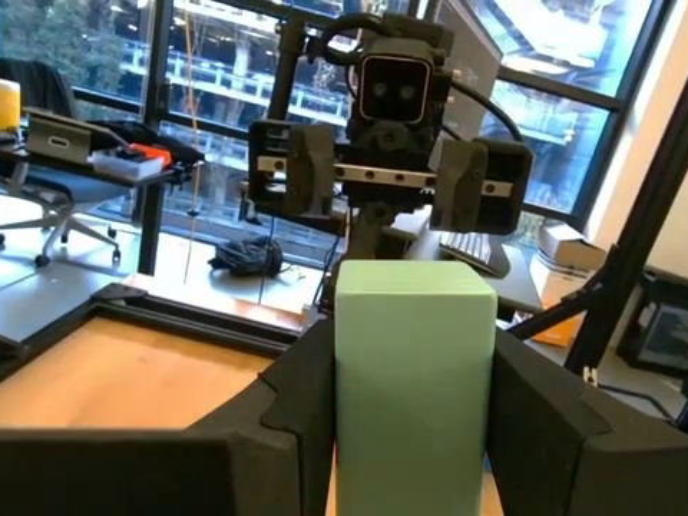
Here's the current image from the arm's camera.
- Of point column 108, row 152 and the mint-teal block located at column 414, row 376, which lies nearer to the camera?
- The mint-teal block located at column 414, row 376
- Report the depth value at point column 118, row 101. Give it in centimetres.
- 343.2 centimetres
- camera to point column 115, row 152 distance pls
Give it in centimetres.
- 188.5 centimetres
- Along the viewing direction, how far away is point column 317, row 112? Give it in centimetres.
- 324.5 centimetres
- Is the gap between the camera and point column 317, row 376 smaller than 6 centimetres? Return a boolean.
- False
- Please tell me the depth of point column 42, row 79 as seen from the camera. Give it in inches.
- 107.8 inches
